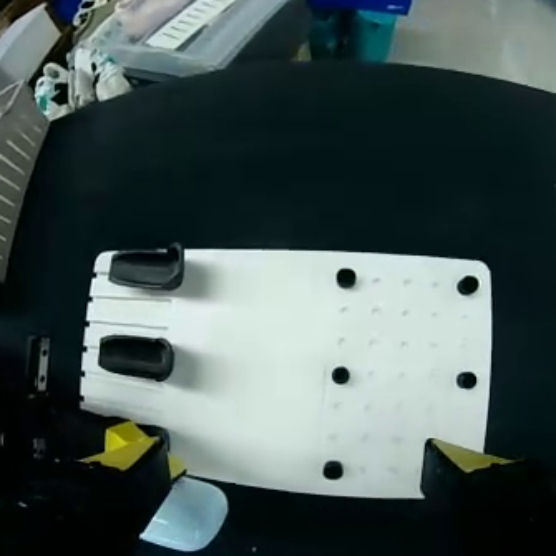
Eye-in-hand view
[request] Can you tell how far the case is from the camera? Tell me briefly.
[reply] The case appears at a camera distance of 4.8 inches.
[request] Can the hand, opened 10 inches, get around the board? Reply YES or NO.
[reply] YES.
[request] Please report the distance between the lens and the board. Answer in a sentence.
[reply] The distance from the camera to the board comes out to 8.4 inches.
